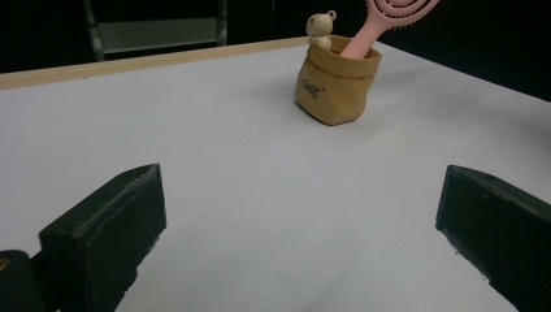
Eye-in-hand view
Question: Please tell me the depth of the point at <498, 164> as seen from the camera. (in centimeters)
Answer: 31.2 centimeters

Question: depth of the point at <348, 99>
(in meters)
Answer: 0.297 meters

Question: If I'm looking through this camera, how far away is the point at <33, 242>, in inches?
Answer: 6.5 inches

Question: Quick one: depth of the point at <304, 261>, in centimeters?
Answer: 18.2 centimeters

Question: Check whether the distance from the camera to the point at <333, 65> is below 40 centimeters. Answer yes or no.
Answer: yes

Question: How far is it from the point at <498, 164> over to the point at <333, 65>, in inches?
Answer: 8.6 inches

